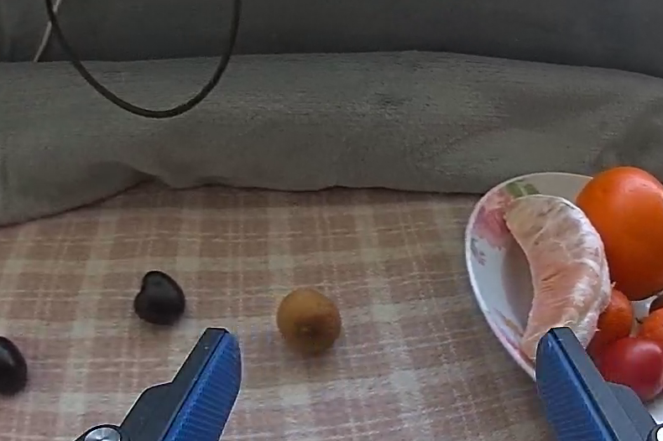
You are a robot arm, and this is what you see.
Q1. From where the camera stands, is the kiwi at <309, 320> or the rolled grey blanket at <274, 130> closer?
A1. The kiwi.

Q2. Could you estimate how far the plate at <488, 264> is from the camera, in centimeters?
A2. About 24.9 centimeters.

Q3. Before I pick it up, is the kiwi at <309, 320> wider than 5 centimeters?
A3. No.

